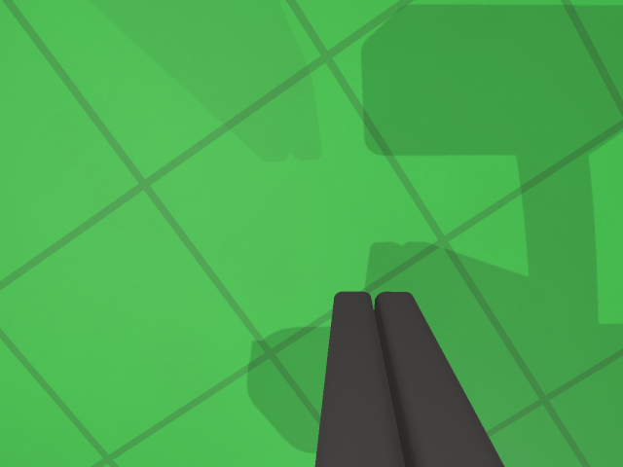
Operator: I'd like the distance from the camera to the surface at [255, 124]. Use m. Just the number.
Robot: 0.110
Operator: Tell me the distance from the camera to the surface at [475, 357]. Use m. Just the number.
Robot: 0.122
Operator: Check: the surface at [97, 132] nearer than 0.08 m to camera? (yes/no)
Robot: No
